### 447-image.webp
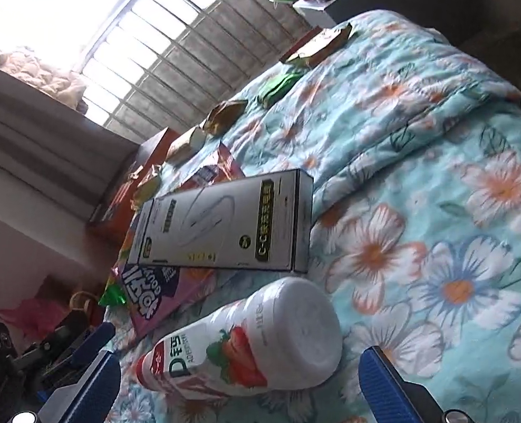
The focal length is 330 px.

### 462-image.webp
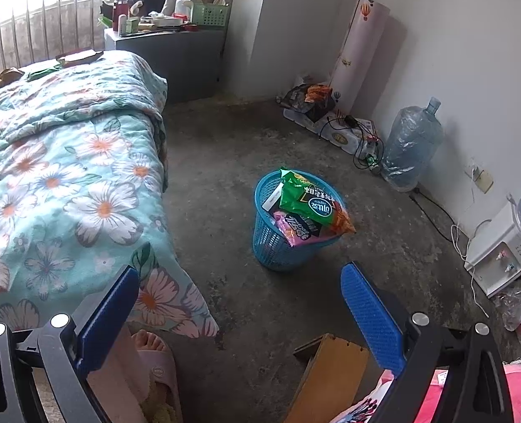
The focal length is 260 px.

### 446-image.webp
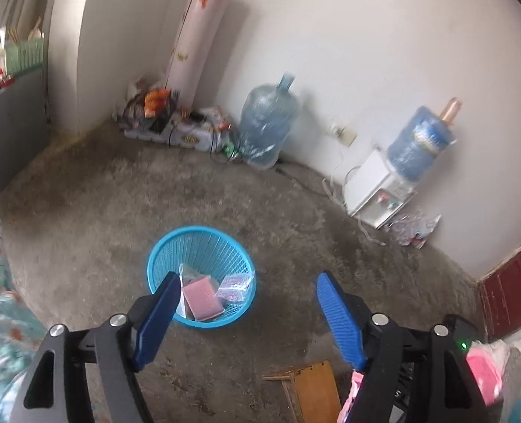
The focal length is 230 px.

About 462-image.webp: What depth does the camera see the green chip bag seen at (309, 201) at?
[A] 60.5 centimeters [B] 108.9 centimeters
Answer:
A
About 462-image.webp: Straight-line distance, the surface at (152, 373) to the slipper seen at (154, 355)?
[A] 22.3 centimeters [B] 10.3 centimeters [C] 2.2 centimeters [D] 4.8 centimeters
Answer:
D
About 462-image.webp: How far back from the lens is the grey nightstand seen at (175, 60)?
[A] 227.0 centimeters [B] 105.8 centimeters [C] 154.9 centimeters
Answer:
B
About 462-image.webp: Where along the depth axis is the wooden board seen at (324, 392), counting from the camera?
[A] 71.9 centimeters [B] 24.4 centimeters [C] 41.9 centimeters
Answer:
C
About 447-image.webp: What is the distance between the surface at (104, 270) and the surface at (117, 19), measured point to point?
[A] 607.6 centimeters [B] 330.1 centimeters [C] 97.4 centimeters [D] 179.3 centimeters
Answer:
D
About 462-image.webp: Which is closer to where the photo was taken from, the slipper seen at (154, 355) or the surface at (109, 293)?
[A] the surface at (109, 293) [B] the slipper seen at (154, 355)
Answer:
A
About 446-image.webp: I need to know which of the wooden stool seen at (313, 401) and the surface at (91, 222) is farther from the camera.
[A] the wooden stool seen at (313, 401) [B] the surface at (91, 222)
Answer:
B
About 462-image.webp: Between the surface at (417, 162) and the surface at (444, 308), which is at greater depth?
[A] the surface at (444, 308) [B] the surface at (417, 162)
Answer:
B
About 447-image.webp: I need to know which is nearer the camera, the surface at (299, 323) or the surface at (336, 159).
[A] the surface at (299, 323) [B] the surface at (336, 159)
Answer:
A
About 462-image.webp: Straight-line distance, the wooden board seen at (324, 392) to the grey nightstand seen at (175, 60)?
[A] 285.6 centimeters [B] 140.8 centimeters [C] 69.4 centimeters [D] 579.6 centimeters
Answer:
B
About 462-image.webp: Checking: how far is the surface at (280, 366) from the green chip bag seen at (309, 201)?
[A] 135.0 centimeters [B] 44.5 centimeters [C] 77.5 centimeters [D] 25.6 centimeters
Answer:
B
